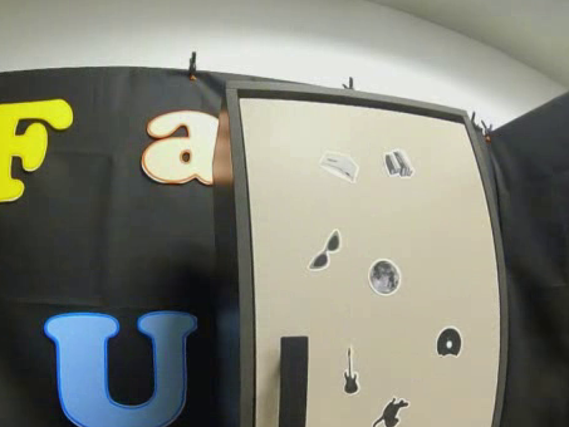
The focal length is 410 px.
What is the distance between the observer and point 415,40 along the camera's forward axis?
142.1 cm

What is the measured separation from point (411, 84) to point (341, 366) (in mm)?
1200

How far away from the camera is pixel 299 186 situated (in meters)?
0.495

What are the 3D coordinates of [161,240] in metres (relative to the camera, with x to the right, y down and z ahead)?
(-0.274, 0.066, 0.866)

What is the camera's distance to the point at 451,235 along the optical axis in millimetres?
516

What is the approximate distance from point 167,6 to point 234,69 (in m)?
0.394

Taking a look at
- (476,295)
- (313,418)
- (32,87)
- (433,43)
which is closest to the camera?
(313,418)

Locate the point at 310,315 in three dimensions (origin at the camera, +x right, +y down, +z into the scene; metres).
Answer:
(0.033, 0.129, 0.444)

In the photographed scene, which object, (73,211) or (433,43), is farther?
(433,43)

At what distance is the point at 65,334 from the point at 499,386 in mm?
818

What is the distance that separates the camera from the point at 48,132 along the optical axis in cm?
86.0

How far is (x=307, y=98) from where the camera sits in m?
0.553

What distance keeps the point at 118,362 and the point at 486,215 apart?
0.765 meters

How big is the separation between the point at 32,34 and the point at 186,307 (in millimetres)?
1066

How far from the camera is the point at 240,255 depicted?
456 millimetres

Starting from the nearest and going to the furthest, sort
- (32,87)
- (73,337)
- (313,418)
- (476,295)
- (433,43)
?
1. (313,418)
2. (476,295)
3. (73,337)
4. (32,87)
5. (433,43)

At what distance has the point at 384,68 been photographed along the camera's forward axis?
131.0 cm

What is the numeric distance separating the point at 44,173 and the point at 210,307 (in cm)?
53.1

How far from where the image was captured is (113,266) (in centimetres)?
80.7

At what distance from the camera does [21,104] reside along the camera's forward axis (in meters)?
0.850

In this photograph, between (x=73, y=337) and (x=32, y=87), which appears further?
(x=32, y=87)

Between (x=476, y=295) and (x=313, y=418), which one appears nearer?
(x=313, y=418)

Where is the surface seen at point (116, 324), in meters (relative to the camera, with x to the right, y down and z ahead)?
(-0.351, 0.263, 0.759)
